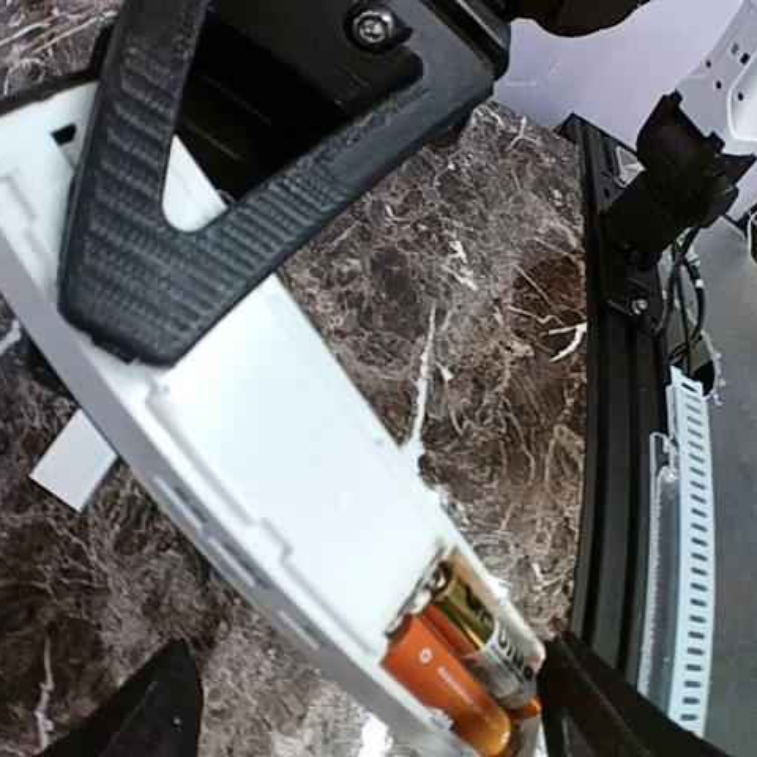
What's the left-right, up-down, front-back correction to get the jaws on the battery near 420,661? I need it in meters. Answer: right by 0.007, up by 0.017, back by 0.011
